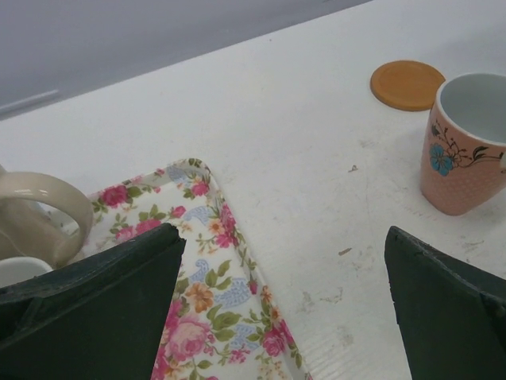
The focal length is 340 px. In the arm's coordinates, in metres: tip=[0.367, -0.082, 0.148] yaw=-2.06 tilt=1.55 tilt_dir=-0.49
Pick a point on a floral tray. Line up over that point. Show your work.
Floral tray: pixel (226, 342)
Going straight down, the gripper lands at: (293, 328)
Offset right in the image: about -0.049 m
Offset up in the image: about -0.010 m
Image right, in the arm's axes = (cos(yaw), sin(yaw)) = (cos(-2.06), sin(-2.06)) = (-0.470, -0.883)
Image up, in the arm's axes = (-sin(yaw), cos(yaw)) = (0.883, -0.470)
Move = offset right * image right + offset up * image up = -0.049 * (-0.470, -0.883) + (-0.010) * (0.883, -0.470) = (0.014, 0.048) m
New position = tip + move = (0.367, -0.082) + (0.014, 0.048) = (0.381, -0.034) m
Distance to move = sqrt(0.014^2 + 0.048^2) = 0.050 m
Lined up before the move (within 0.02 m)? 0.050 >= 0.02, so no
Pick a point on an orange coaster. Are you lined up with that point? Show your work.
Orange coaster: pixel (406, 81)
Going straight down, the gripper lands at: (293, 328)
Offset right in the image: about 0.136 m
Offset up in the image: about 0.284 m
Image right, in the arm's axes = (cos(yaw), sin(yaw)) = (cos(-2.06), sin(-2.06)) = (-0.470, -0.883)
Image up, in the arm's axes = (-sin(yaw), cos(yaw)) = (0.883, -0.470)
Move = offset right * image right + offset up * image up = 0.136 * (-0.470, -0.883) + 0.284 * (0.883, -0.470) = (0.187, -0.254) m
New position = tip + move = (0.367, -0.082) + (0.187, -0.254) = (0.554, -0.336) m
Distance to move = sqrt(0.187^2 + (-0.254)^2) = 0.315 m
Lined up (within 0.02 m)? 0.315 >= 0.02, so no
